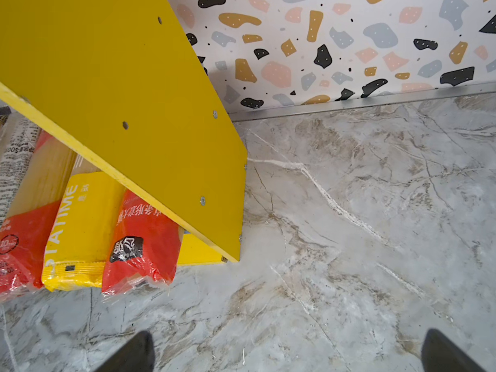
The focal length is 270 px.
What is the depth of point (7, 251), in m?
0.29
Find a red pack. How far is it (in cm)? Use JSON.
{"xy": [147, 235], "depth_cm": 27.1}
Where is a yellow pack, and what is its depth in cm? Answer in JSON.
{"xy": [82, 232], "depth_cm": 30.0}
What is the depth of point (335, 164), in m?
0.48
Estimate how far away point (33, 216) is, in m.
0.31
